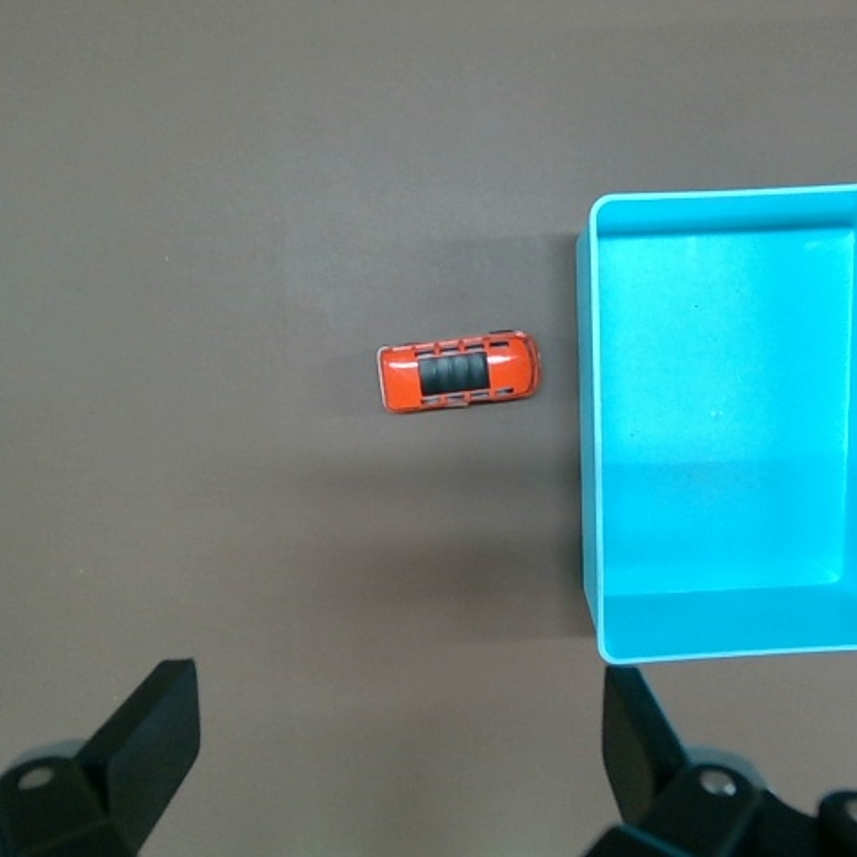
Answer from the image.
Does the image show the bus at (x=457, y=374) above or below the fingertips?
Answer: Above
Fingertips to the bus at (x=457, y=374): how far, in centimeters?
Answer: 35.4 centimeters
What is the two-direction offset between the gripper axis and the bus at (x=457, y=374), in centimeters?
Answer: 1.8 centimeters right, then 6.1 centimeters up
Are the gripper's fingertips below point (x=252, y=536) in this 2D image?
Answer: Yes
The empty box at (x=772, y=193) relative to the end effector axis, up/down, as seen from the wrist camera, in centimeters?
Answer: 17.7 centimeters up
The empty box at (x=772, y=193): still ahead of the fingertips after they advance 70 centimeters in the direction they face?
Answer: No
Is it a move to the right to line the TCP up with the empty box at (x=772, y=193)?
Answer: Yes
